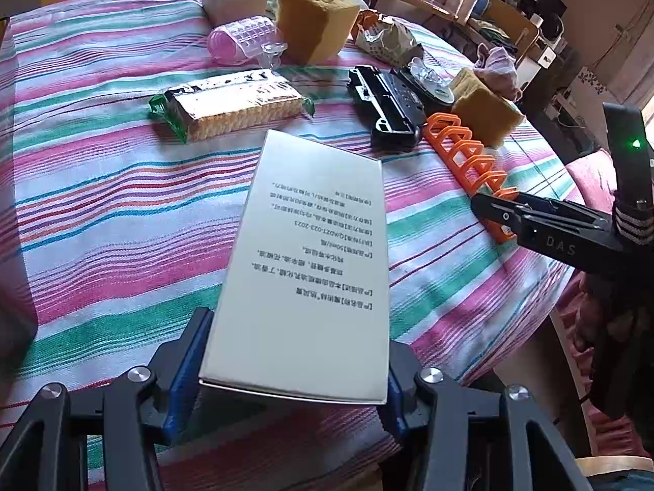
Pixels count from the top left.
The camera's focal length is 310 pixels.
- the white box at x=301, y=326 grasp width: 5.2 cm.
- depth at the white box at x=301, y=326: 8.5 cm.
